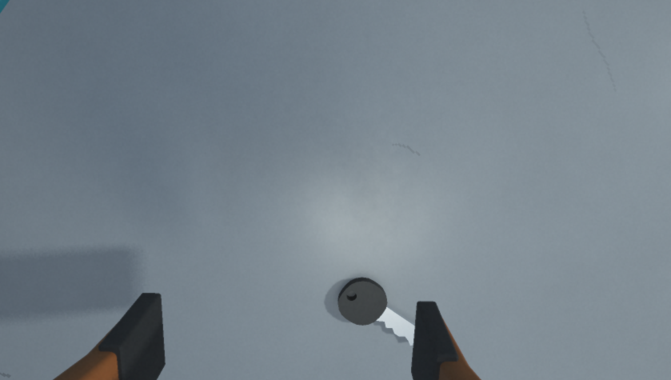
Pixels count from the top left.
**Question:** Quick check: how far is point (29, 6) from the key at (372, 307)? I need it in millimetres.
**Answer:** 160 millimetres.

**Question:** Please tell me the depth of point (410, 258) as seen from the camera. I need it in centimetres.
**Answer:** 19 centimetres.

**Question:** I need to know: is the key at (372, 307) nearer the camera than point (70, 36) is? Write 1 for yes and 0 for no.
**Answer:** 0

